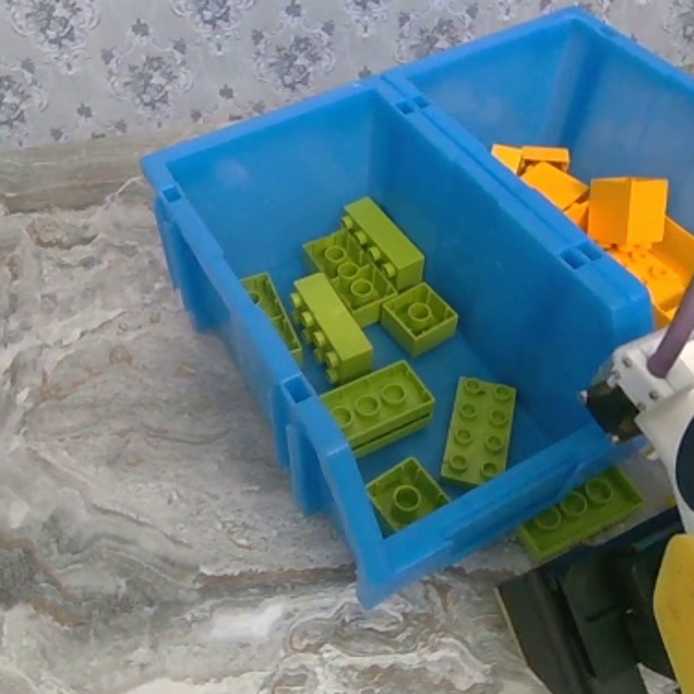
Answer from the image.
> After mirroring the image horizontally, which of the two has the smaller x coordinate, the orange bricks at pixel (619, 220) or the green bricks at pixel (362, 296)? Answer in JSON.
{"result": "the orange bricks"}
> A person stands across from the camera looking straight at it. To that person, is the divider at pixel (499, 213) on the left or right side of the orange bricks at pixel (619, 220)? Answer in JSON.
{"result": "right"}
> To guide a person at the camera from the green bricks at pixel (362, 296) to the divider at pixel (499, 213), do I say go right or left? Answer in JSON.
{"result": "right"}
